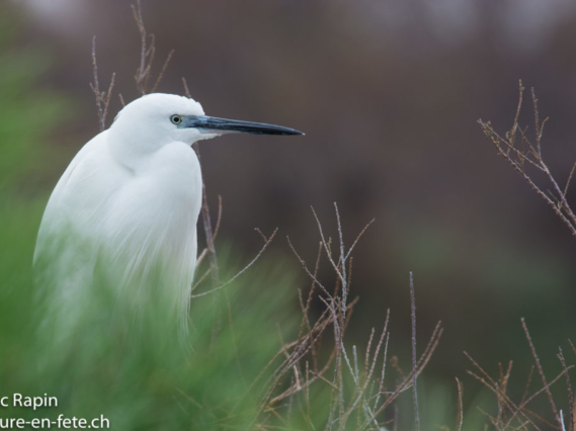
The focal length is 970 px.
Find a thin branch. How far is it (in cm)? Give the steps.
Position in the image: (98, 93)
Opposite edges: (93, 36), (104, 130)
Apparent size = √((104 - 93)² + (130 - 36)²) = 95 px
True size ≈ 7.5 cm
Distance from the camera = focal length × true size / apparent size = 970 × 7.5 / 95 = 76.6 cm
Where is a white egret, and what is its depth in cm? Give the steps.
Position in the image: (136, 200)
Opposite edges: (69, 297), (198, 103)
Apparent size = √((198 - 69)² + (297 - 103)²) = 233 px
True size ≈ 17.7 cm
Distance from the camera = focal length × true size / apparent size = 970 × 17.7 / 233 = 73.7 cm
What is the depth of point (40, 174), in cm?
36.6
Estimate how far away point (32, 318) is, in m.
0.359
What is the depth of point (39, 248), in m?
0.360
